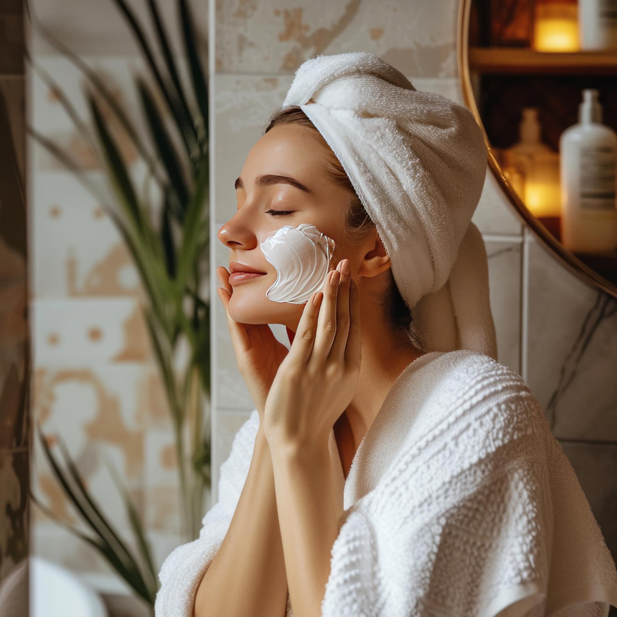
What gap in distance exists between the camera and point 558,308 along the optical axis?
3.14 feet

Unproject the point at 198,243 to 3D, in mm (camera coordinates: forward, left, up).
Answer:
(1244, 231, 135)

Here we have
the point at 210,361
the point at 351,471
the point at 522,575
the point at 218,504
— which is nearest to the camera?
the point at 522,575

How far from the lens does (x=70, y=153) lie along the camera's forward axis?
137cm

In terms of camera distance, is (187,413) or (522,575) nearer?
(522,575)

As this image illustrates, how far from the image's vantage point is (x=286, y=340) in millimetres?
1023

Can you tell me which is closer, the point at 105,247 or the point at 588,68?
the point at 588,68

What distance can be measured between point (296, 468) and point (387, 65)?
1.62 ft

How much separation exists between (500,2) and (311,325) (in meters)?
0.64

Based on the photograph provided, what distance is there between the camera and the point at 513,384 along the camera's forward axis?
0.65 metres

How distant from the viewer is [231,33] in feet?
3.26

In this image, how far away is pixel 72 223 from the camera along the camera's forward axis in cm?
138

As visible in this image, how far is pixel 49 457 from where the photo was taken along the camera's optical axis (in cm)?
128

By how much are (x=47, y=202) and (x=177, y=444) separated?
64cm

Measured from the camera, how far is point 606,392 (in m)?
0.95

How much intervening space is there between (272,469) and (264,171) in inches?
14.2

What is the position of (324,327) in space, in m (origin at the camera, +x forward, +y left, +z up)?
(0.65, -0.02, -0.02)

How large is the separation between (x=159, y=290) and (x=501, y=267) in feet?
2.26

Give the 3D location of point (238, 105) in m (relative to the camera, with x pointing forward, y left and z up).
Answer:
(1.01, 0.12, 0.34)

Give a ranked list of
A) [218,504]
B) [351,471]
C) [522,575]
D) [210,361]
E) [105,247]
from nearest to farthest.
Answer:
[522,575] < [351,471] < [218,504] < [210,361] < [105,247]

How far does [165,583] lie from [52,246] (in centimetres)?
90

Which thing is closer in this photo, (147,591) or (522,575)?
(522,575)

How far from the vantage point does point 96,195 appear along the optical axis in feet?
4.45
